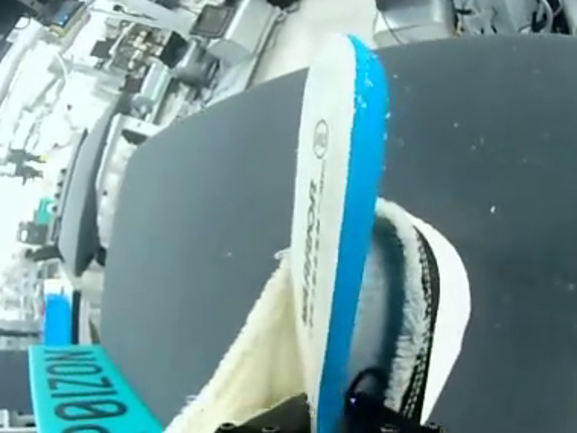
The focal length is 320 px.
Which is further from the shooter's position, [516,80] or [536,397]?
[516,80]

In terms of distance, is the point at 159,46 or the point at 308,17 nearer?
the point at 308,17

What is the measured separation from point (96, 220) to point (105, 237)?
0.077 meters

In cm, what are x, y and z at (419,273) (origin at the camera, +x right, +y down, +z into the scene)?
(4.7, 2.0, 10.8)

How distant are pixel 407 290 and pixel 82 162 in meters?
1.712

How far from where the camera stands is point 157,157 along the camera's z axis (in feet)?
1.484

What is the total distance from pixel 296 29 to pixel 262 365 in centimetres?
190.3

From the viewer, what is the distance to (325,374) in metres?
0.084

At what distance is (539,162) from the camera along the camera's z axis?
11.7 cm

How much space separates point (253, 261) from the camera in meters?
0.235

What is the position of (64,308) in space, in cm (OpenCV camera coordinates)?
(-98.2, 32.7, 110.3)

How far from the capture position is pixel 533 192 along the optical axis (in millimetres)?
117

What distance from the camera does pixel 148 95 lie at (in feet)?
8.637

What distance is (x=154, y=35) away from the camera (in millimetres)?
3006

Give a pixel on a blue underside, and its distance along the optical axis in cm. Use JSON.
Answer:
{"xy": [363, 183], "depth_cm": 8.0}

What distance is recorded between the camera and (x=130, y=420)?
0.953 ft

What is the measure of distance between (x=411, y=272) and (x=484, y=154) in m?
0.080

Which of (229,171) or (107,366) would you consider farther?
(107,366)
